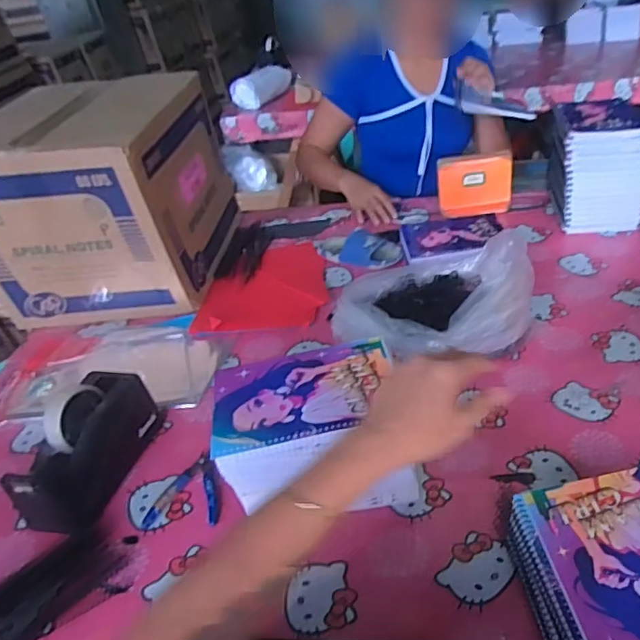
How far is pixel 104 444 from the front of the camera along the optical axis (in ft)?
2.38

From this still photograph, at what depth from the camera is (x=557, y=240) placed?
3.551ft

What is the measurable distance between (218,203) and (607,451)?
3.137ft

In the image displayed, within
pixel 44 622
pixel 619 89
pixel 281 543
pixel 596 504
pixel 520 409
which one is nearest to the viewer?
pixel 281 543

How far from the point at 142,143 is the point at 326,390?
0.57 m

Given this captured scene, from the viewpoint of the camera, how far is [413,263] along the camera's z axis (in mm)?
1023

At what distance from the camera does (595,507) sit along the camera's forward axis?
454mm

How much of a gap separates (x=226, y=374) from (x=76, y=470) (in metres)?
0.23

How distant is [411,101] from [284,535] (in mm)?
1245

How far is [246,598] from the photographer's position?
0.33m

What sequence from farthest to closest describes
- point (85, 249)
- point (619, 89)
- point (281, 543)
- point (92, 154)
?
point (619, 89), point (85, 249), point (92, 154), point (281, 543)

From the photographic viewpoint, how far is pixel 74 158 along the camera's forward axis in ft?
3.04

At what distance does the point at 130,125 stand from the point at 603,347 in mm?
917

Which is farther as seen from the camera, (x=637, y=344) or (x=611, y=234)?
(x=611, y=234)

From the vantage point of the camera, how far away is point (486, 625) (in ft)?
1.52

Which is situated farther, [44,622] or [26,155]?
[26,155]

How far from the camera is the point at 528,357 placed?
78.5 centimetres

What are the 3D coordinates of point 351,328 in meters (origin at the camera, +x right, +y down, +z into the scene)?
(0.053, 0.017, 0.830)

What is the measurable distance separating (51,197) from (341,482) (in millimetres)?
782

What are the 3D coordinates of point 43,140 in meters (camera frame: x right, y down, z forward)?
(-0.440, -0.280, 1.050)

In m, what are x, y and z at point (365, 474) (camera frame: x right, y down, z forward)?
(0.034, 0.113, 0.380)

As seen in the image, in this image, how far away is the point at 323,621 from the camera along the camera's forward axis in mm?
510

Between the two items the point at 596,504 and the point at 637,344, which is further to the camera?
the point at 637,344
